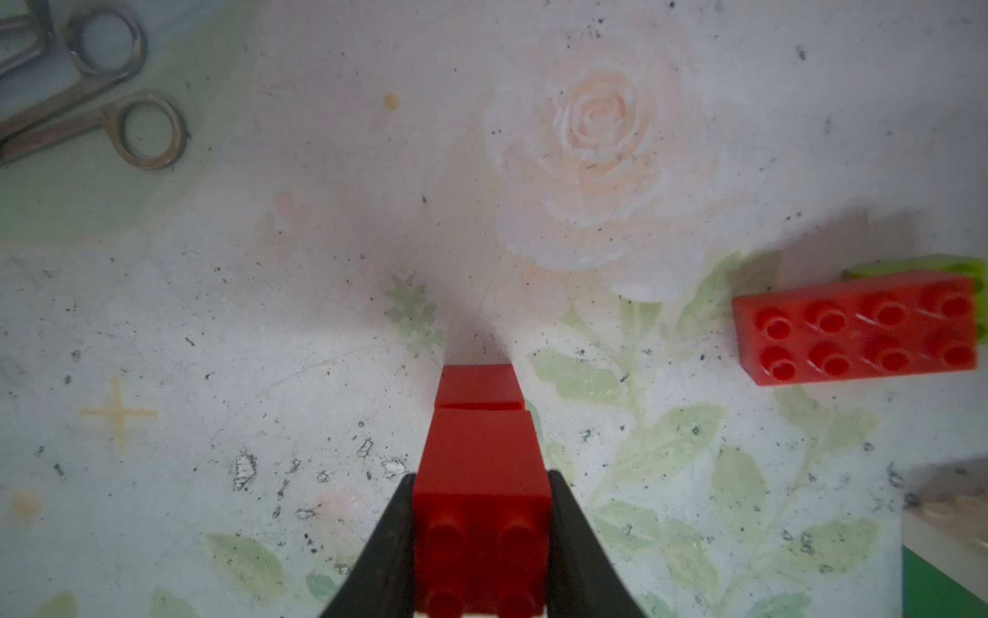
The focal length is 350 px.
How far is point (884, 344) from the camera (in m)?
0.128
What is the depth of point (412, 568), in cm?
7.6
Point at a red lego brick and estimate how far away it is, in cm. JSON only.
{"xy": [481, 496], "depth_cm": 7.6}
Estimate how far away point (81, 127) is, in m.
0.142
